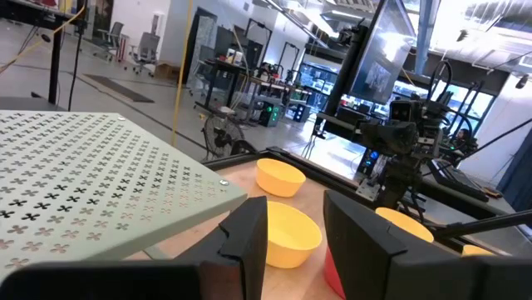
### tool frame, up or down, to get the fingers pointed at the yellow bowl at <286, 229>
down

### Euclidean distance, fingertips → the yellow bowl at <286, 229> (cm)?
about 34.9 centimeters

